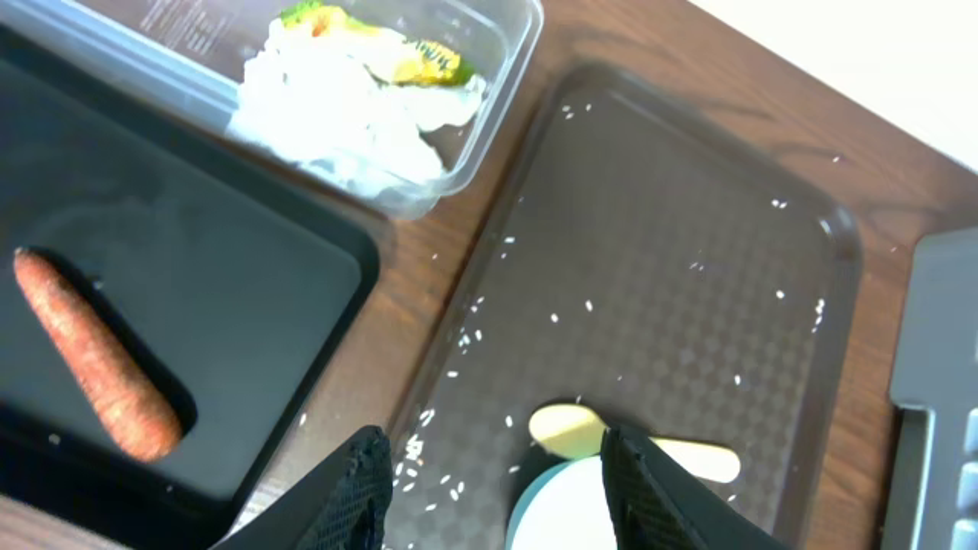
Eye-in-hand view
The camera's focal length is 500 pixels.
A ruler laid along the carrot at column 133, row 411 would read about 0.127 metres.
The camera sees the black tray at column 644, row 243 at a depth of 0.371 metres.
